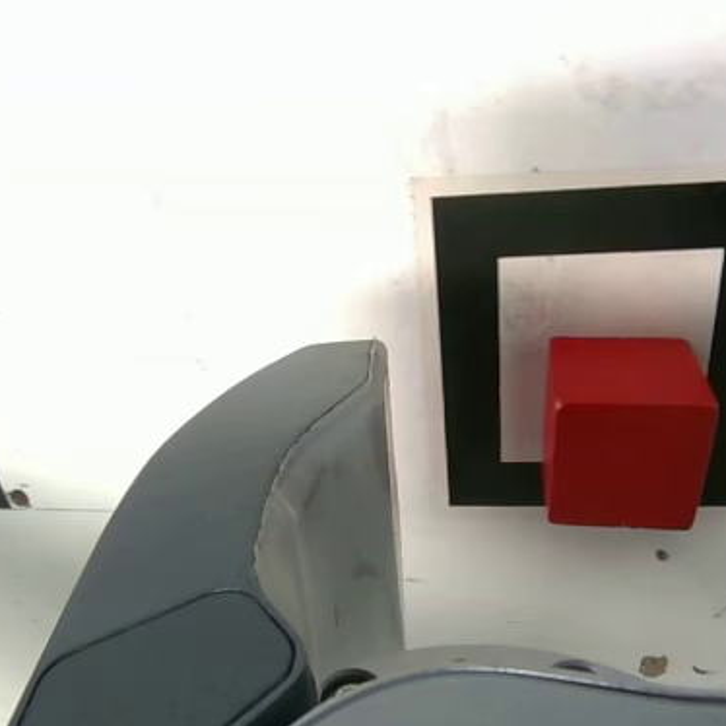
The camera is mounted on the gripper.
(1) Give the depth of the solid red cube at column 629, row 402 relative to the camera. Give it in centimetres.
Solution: ~18.9 cm
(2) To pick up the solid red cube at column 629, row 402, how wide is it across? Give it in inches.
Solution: ~1.6 in
